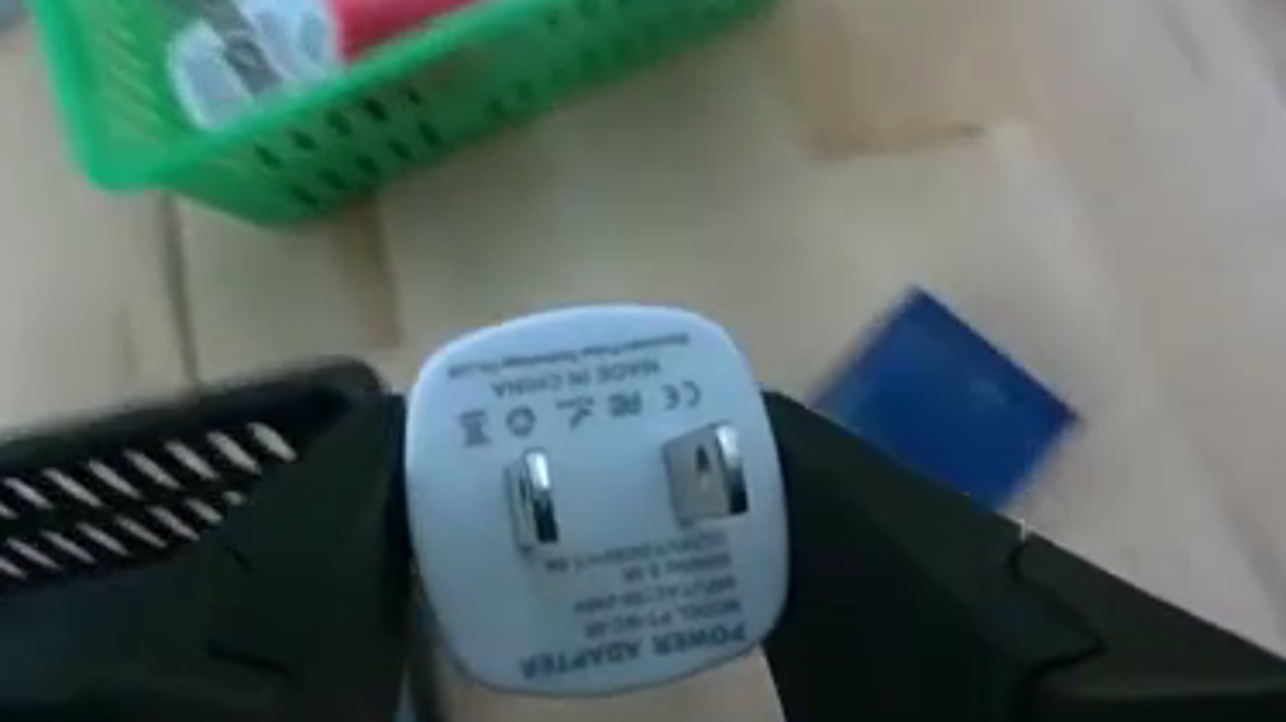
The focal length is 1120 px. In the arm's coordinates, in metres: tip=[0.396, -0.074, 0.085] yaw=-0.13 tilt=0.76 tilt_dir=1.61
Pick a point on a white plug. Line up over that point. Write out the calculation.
White plug: pixel (593, 455)
Where the gripper would land: (587, 435)
Gap right in the image ≈ 0.002 m
Gap up in the image ≈ -0.007 m
Image right, in the arm's axes = (cos(yaw), sin(yaw)) = (cos(-0.13), sin(-0.13)) = (0.992, -0.130)
Image up, in the arm's axes = (-sin(yaw), cos(yaw)) = (0.130, 0.992)
Move = gap right · image right + gap up · image up = 0.002 · (0.992, -0.130) + (-0.007) · (0.130, 0.992) = (0.001, -0.007) m
New position = tip + move = (0.396, -0.074) + (0.001, -0.007) = (0.397, -0.081) m
Length of the move = √(0.001² + (-0.007)²) = 0.007 m
Already lined up (within 0.02 m)? 0.007 < 0.02, so yes
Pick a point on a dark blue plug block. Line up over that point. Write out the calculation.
Dark blue plug block: pixel (930, 397)
Where the gripper would land: (587, 435)
Gap right in the image ≈ 0.051 m
Gap up in the image ≈ 0.022 m
Image right, in the arm's axes = (cos(yaw), sin(yaw)) = (cos(-0.13), sin(-0.13)) = (0.992, -0.130)
Image up, in the arm's axes = (-sin(yaw), cos(yaw)) = (0.130, 0.992)
Move = gap right · image right + gap up · image up = 0.051 · (0.992, -0.130) + 0.022 · (0.130, 0.992) = (0.053, 0.015) m
New position = tip + move = (0.396, -0.074) + (0.053, 0.015) = (0.449, -0.059) m
Length of the move = √(0.053² + 0.015²) = 0.055 m
Already lined up (within 0.02 m)? 0.055 ≥ 0.02, so no
